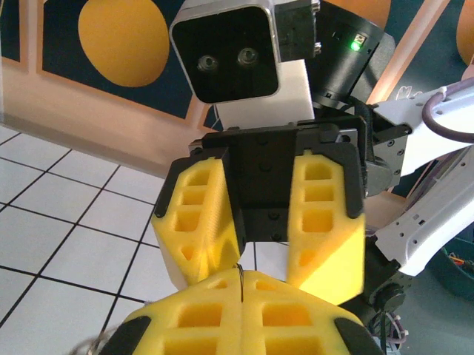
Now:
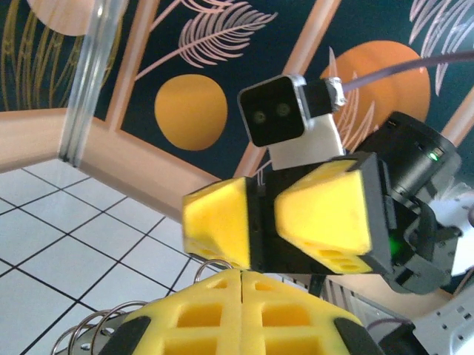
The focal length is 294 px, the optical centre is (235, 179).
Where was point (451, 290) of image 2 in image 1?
[402, 192]
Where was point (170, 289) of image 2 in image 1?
[139, 242]
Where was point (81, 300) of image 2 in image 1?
[41, 274]
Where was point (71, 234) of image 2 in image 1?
[12, 203]
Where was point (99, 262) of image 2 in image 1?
[54, 228]
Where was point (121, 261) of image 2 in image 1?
[79, 223]
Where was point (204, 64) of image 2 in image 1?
out of view
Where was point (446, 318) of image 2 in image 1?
[404, 226]
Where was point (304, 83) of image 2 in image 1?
moved
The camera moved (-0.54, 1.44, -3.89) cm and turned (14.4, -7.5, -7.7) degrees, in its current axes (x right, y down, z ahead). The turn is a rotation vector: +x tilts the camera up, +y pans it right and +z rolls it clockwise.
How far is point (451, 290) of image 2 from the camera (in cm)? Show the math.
Same point in image 1: (402, 192)
Lens distortion: small
Corrected for the turn = (402, 192) rotated by (-14.4, 7.5, 7.7) degrees = (460, 303)
Parallax in y = 303 − 290 = 13 px
Pixels from centre = 303 − 179 = 124 px
Depth = (focal length × move down − pixels from centre × move ahead) / parallax = (294 × 1.44 − 124 × (-3.89)) / 13 = (423.36 − (-482.36)) / 13 = 905.72 / 13 = 69.7 cm
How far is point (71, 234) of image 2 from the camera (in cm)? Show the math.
Same point in image 1: (12, 203)
Lens distortion: small
Corrected for the turn = (12, 203) rotated by (-14.4, 7.5, 7.7) degrees = (54, 248)
Parallax in x = 54 − 71 = -17 px
Pixels from centre = 54 − 235 = -181 px
Depth = (focal length × move right − pixels from centre × move ahead) / parallax = (294 × (-0.54) − (-181) × (-3.89)) / (-17) = (-158.76 − 704.09) / (-17) = -862.85 / (-17) = 50.8 cm
